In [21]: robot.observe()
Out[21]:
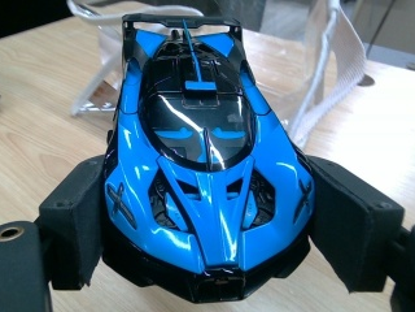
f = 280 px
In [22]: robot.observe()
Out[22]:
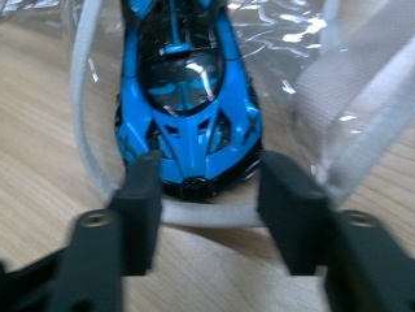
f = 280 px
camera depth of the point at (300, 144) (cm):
15.2
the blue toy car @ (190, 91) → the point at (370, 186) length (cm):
10.0
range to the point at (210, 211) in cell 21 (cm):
7.4
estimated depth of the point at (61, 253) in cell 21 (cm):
6.5
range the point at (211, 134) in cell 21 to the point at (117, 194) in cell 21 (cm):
3.2
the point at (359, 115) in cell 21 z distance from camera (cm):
37.4
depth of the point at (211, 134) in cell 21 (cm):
8.5
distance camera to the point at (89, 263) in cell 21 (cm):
7.2
